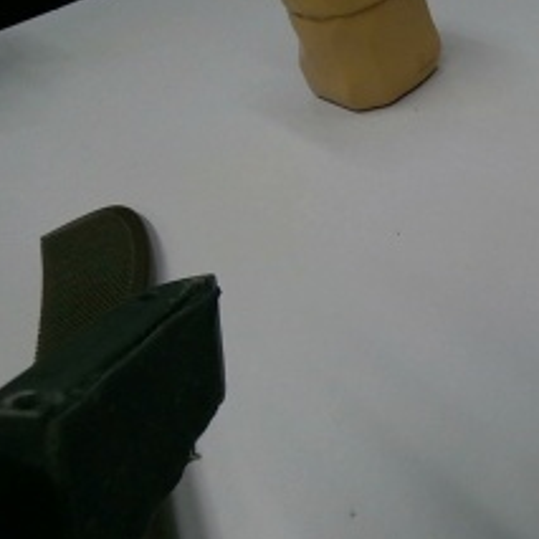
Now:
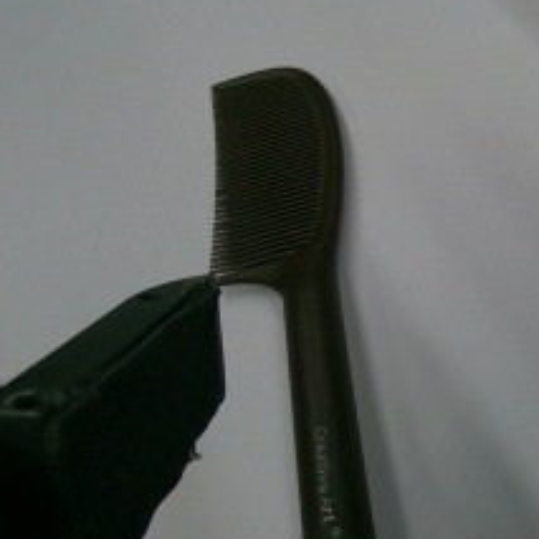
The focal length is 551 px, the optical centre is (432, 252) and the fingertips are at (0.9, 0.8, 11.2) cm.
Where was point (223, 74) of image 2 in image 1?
[53, 224]
